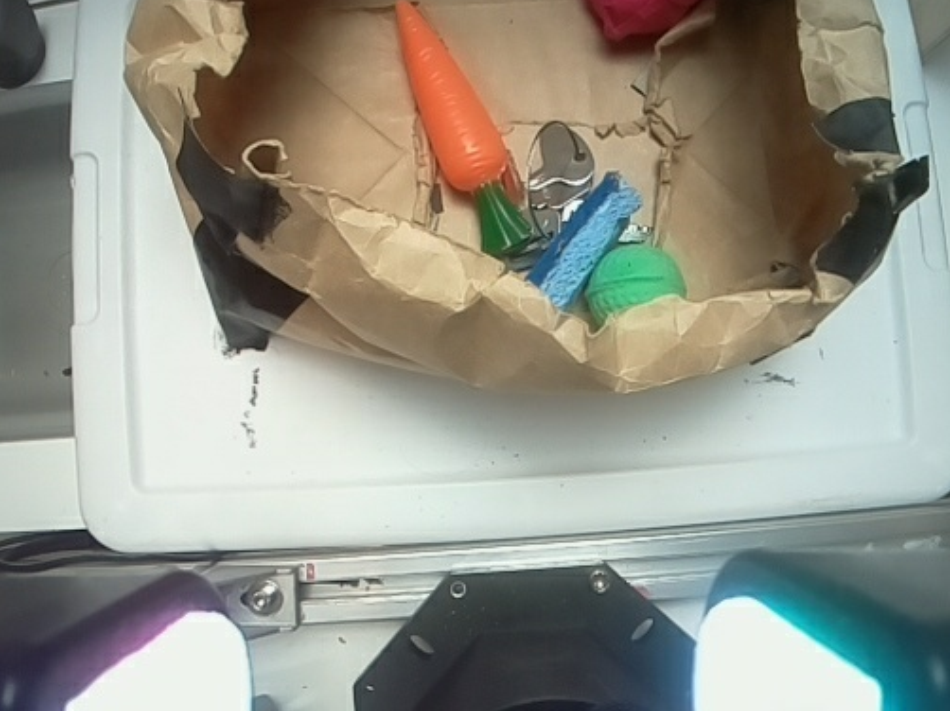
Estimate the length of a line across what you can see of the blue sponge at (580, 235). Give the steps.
True size ≈ 2.1 cm
Edge pixels: (564, 223), (604, 252)
Size in the image = √((604 - 564)² + (252 - 223)²) = 49 px
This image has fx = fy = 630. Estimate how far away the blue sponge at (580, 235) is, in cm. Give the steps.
Depth = focal length × true size / size in the image = 630 × 2.1 / 49 = 27.0 cm
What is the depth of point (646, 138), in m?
0.28
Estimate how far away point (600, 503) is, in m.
0.30
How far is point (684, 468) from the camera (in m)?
0.30
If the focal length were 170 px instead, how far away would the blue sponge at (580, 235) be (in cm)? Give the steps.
Depth = focal length × true size / size in the image = 170 × 2.1 / 49 = 7.3 cm
